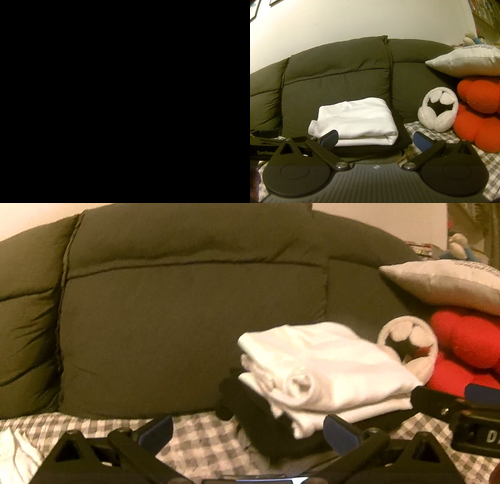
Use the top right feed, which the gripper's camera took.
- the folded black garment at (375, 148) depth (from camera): 21 centimeters
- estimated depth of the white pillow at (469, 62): 27 centimeters
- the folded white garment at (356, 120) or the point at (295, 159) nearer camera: the point at (295, 159)
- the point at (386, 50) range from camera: 51 centimeters
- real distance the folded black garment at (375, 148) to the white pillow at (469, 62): 38 centimeters
